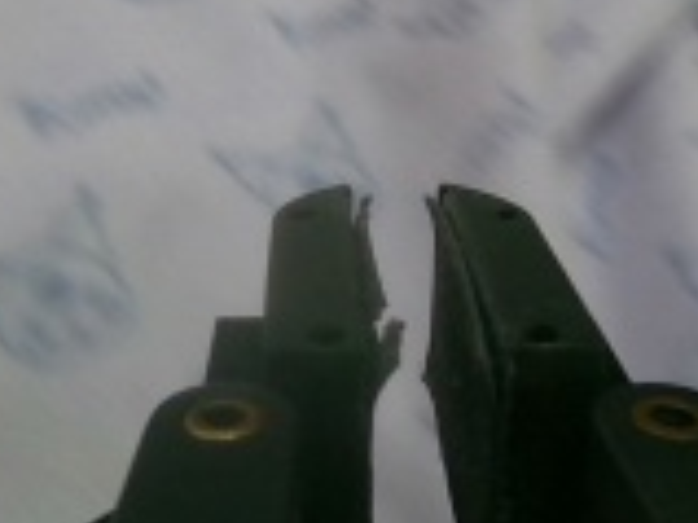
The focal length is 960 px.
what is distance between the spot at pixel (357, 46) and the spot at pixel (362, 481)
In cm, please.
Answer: 13.6cm.
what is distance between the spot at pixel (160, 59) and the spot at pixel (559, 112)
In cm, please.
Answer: 8.1cm.
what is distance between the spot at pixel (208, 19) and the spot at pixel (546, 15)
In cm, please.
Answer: 7.5cm.
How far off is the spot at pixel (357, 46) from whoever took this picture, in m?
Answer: 0.199m.
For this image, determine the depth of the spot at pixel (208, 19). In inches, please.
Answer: 7.5in.
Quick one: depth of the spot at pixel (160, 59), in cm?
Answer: 18.2cm.
